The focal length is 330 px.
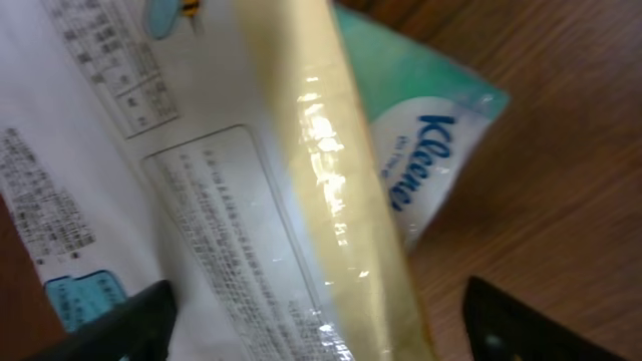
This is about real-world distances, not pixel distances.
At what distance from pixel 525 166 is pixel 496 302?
0.151 feet

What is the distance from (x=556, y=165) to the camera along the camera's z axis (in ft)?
0.33

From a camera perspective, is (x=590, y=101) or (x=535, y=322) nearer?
(x=535, y=322)

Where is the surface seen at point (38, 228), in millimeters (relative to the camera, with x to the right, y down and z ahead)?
(-85, 14, 96)

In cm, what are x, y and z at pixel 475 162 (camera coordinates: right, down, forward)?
(4.9, -0.6, 10.4)

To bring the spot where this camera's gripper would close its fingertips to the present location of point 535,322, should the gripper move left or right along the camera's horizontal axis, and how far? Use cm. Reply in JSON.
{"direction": "right", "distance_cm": 4.5}

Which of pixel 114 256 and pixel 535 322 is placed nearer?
pixel 535 322

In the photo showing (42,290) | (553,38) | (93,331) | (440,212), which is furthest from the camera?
(42,290)

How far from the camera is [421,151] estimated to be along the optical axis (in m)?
0.08

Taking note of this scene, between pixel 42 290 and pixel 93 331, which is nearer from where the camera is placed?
pixel 93 331

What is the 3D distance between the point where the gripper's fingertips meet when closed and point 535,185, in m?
0.08

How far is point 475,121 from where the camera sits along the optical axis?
0.247 feet

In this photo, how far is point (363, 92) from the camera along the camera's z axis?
80 millimetres

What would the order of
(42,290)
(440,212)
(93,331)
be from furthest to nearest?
(42,290) > (440,212) > (93,331)

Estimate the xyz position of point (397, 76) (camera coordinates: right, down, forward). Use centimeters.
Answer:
(1.8, -2.5, 7.8)

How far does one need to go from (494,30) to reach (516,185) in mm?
47

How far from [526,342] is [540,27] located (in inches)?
3.19

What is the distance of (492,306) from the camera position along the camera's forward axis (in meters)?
0.08

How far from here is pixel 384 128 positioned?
0.08 meters

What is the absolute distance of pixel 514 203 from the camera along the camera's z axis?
0.10 metres

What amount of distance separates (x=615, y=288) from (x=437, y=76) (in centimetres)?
9.7

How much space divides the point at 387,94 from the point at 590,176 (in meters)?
0.07

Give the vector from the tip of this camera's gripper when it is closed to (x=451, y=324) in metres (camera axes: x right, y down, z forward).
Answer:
(0.051, 0.021, 0.029)

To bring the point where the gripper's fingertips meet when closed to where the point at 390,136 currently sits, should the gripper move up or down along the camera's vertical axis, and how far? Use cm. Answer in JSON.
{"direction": "up", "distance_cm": 4.5}

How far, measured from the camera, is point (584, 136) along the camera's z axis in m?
0.10

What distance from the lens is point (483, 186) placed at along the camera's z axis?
0.11 metres

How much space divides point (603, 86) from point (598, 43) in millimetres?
12
